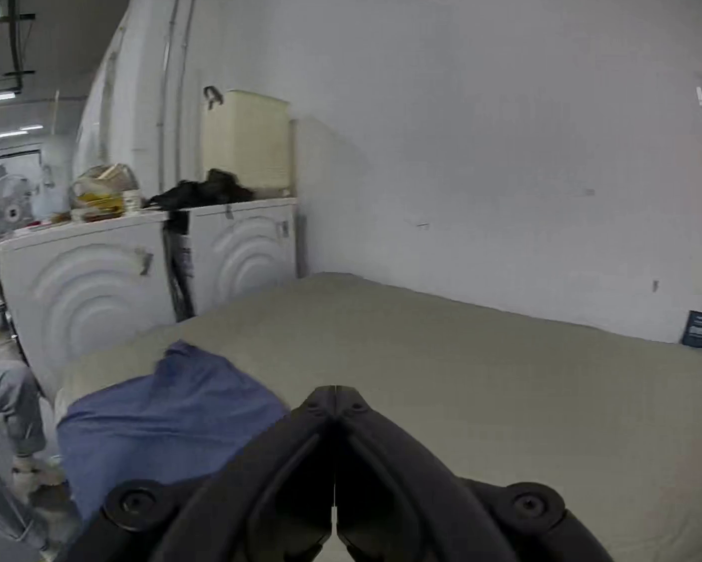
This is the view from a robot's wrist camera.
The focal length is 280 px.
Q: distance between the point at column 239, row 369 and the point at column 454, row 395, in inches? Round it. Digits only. 18
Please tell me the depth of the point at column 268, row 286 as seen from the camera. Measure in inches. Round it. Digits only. 49
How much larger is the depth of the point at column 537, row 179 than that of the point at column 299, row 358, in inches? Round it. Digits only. 7
